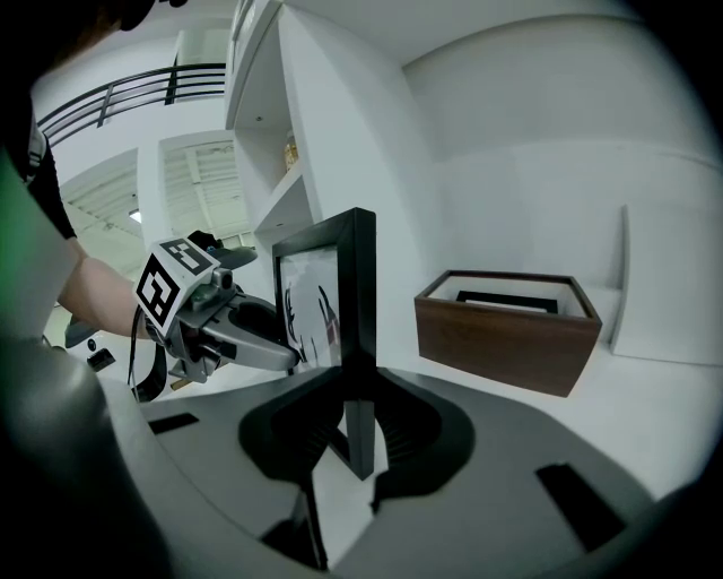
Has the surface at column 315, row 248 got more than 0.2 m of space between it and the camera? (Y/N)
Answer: N
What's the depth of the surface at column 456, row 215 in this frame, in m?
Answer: 0.259 m
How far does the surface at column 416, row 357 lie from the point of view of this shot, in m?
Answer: 0.229 m
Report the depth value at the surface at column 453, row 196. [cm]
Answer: 25.0 cm
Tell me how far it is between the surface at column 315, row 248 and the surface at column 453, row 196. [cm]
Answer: 26.1 cm
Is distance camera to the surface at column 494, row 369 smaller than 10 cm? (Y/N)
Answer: N
